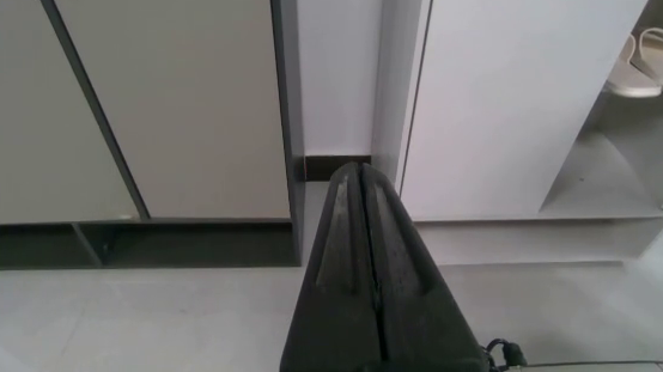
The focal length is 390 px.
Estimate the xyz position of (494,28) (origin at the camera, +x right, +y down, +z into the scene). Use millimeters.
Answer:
(209, -203, 507)

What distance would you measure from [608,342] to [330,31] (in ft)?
2.631

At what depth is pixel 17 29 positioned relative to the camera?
1.564 ft

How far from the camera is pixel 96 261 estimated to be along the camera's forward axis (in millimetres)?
772

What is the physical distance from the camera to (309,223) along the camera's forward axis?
0.921 meters

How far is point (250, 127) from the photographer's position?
584 millimetres

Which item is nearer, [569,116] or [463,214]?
[569,116]

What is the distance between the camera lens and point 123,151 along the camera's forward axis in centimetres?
60.2

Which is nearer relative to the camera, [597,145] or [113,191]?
[113,191]

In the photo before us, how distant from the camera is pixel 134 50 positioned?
19.73 inches

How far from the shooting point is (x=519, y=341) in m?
0.725

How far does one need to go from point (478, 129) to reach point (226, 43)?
388 millimetres

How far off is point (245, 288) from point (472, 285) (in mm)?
465

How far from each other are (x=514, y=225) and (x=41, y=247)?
996 millimetres

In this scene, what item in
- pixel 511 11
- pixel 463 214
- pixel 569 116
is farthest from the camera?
pixel 463 214

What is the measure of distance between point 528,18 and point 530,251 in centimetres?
52.5

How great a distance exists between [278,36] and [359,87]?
15.57 inches

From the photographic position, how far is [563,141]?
63.4 centimetres

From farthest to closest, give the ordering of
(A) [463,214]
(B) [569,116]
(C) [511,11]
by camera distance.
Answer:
(A) [463,214]
(B) [569,116]
(C) [511,11]

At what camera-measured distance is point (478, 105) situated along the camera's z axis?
583 millimetres

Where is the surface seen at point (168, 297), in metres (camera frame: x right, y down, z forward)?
(-0.325, 0.221, 0.764)

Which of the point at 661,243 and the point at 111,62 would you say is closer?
the point at 111,62

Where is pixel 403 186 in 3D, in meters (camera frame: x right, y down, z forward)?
(0.122, 0.001, 0.678)
